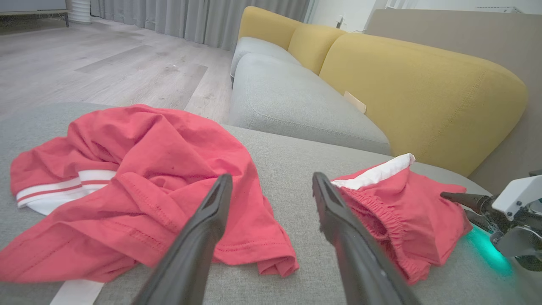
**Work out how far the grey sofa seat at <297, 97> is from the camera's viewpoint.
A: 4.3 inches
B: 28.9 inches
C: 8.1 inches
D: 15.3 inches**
B

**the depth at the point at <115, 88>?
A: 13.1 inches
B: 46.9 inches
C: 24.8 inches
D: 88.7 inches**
B

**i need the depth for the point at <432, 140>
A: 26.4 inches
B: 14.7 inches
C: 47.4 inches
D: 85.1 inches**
A

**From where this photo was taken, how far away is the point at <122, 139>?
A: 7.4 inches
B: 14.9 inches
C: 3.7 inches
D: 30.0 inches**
A

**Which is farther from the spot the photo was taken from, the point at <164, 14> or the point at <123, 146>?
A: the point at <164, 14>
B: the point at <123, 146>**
A

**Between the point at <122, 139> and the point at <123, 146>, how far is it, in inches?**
0.3 inches

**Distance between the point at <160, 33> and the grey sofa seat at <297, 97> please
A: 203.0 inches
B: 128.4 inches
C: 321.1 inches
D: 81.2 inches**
B

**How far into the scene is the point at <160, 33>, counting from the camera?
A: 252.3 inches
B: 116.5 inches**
B

